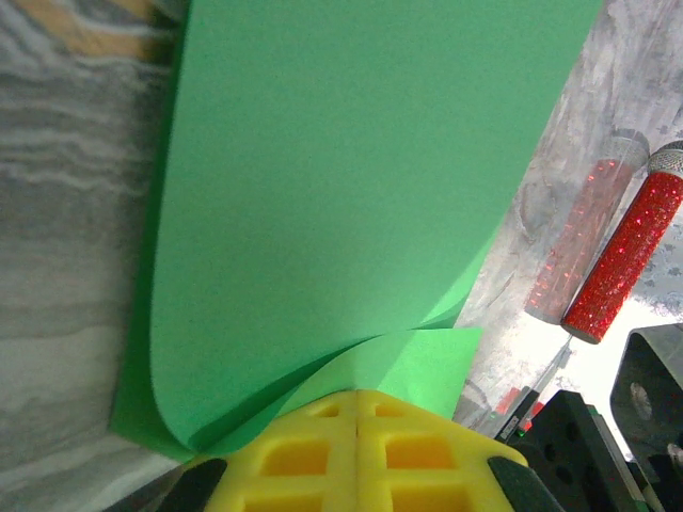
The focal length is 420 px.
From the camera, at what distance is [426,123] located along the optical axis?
0.245ft

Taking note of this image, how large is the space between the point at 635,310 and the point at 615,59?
545 millimetres

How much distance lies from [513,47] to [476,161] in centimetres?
2.5

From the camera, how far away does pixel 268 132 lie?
1.95 inches

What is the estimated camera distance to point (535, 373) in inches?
17.27

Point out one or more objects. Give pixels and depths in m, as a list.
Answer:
- red glitter tube (624, 256): 0.409 m
- paper (352, 192): 0.067 m

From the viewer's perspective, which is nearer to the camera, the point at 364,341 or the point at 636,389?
the point at 364,341

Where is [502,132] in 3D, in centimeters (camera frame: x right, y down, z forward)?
(3.8, -3.0, 10.1)

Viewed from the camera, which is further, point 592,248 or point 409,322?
point 592,248

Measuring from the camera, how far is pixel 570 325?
412 mm

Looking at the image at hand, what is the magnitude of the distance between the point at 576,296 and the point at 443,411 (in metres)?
0.355

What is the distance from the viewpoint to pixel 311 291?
0.069 metres

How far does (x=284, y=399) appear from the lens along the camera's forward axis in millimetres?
74

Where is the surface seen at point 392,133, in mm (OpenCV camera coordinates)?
(7, -20, 68)

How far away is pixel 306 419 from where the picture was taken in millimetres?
76

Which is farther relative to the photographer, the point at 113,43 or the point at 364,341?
the point at 364,341

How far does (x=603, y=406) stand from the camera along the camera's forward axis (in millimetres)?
647
